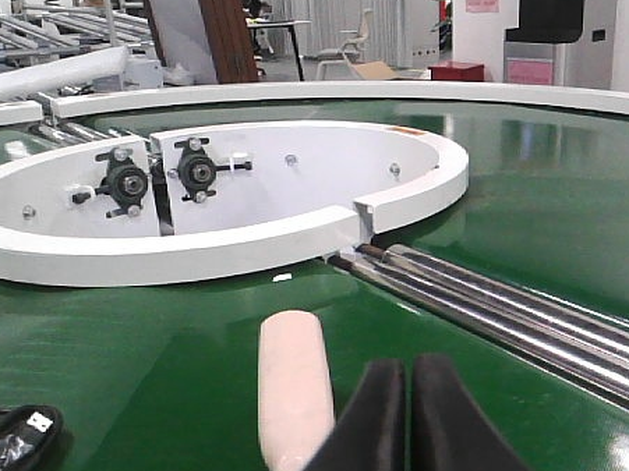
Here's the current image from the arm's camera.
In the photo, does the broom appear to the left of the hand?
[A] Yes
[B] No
A
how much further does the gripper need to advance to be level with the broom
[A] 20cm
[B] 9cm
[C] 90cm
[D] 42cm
A
